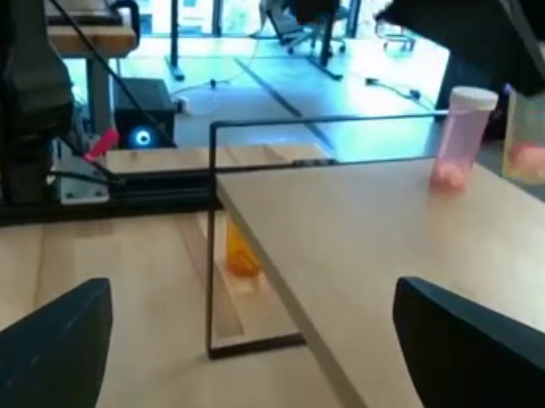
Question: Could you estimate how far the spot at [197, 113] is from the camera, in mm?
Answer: The camera is 3202 mm from the spot at [197, 113].

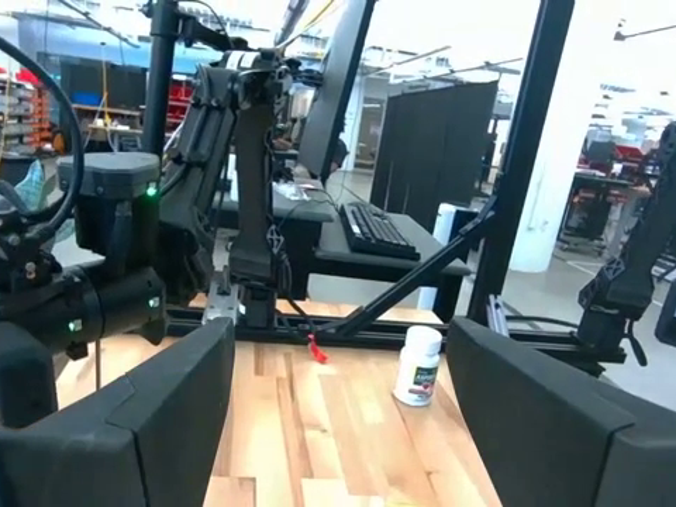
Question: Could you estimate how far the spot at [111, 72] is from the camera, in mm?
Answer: The camera is 4152 mm from the spot at [111, 72].

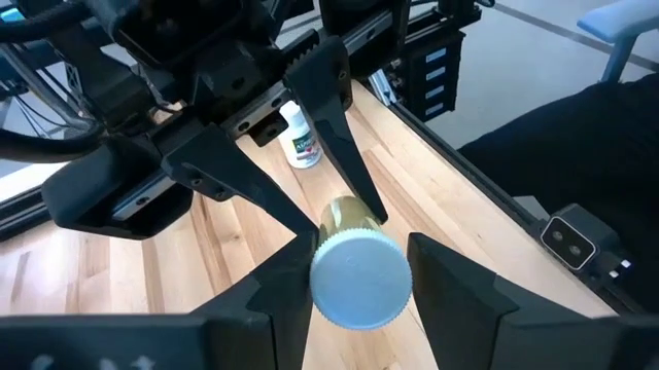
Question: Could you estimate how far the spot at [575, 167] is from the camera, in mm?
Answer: The camera is 576 mm from the spot at [575, 167].

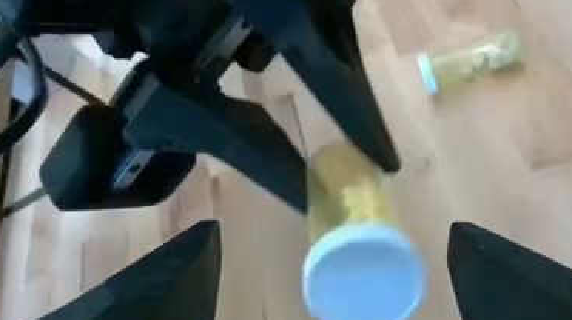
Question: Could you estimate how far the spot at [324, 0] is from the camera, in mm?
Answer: The camera is 176 mm from the spot at [324, 0].

